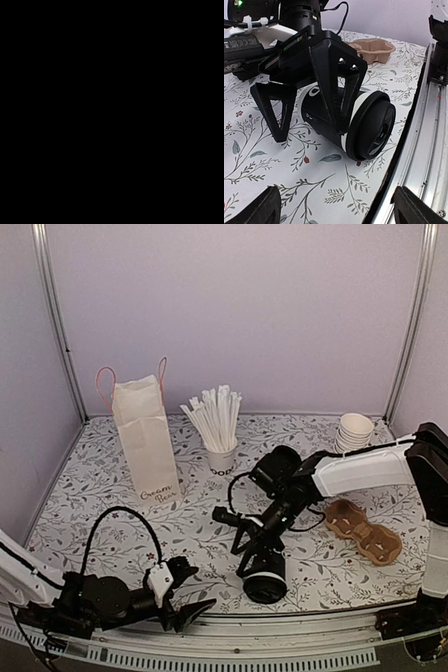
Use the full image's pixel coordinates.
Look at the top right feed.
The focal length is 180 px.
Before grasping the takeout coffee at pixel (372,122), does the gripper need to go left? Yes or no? no
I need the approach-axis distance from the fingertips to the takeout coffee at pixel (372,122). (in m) roughly 0.093 meters
